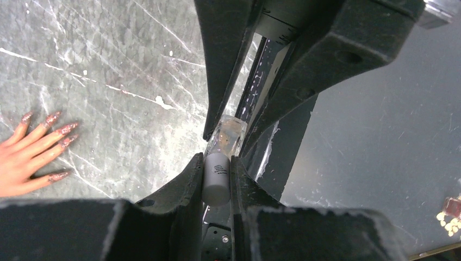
Estimate the straight-line distance from the gripper tips to the small white cylindrical cap at (215, 188).
a. 1.7 cm
b. 3.6 cm
b. 3.6 cm
